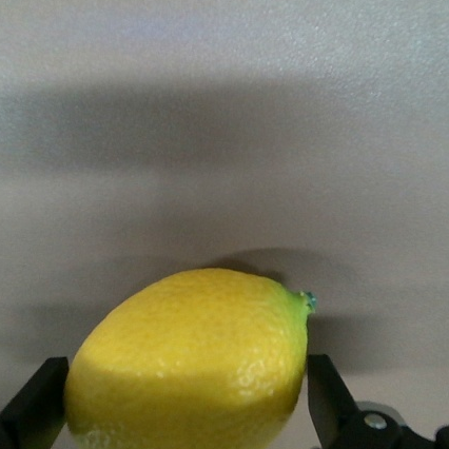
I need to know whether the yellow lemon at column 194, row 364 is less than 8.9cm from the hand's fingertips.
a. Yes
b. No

a.

